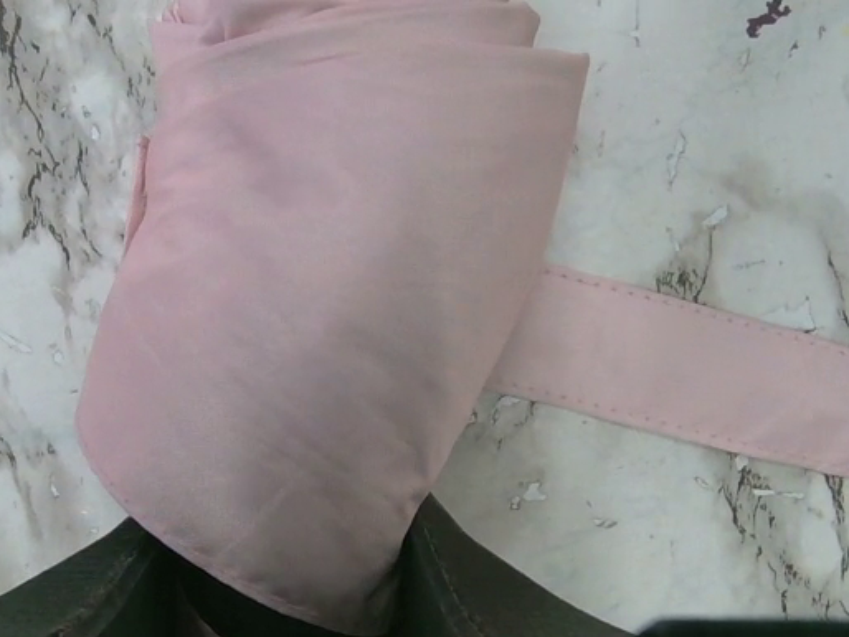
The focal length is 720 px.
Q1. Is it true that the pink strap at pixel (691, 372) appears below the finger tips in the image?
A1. No.

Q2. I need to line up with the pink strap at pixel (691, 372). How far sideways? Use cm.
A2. 8.9 cm right.

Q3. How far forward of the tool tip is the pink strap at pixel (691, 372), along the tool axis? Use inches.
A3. 1.0 in.

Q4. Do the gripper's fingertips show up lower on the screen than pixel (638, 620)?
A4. No.

